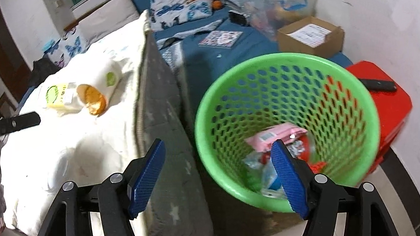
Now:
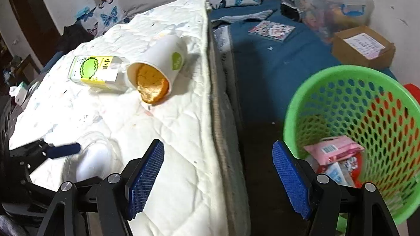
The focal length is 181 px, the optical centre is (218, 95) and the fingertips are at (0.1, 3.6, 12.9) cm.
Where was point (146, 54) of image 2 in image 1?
[89, 77]
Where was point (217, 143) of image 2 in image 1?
[138, 136]
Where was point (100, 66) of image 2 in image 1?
[60, 92]
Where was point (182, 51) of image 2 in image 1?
[116, 70]
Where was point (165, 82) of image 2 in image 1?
[102, 97]
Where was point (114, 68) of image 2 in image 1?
[69, 92]
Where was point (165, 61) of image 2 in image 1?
[100, 80]
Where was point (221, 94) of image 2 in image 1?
[156, 101]
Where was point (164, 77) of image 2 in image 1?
[101, 93]
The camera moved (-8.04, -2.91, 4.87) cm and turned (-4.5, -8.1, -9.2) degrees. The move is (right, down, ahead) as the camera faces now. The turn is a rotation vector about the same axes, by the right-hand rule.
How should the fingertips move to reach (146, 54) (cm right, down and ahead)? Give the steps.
Match in image 1: (89, 77)
Lens distortion: too large to triangulate
Estimated depth ~ 22.5 cm
Right of the camera ~ -9.6 cm
Down from the camera ~ -5.5 cm
Offset = (right, down, depth) - fingertips = (-9.6, -5.5, 22.5) - (0.1, 3.6, 12.9) = (-9.7, -9.1, 9.6) cm
Would the fingertips close on that exact spot? no
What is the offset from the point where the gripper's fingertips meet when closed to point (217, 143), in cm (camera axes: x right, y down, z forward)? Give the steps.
Match in image 1: (138, 136)
Lens distortion: too large to triangulate
Estimated depth ~ 18.8 cm
Right of the camera ~ -0.1 cm
Down from the camera ~ 5.2 cm
Offset = (right, down, depth) - fingertips = (-0.1, 5.2, 18.8) - (0.1, 3.6, 12.9) = (-0.2, 1.6, 5.9) cm
Would the fingertips close on that exact spot? no
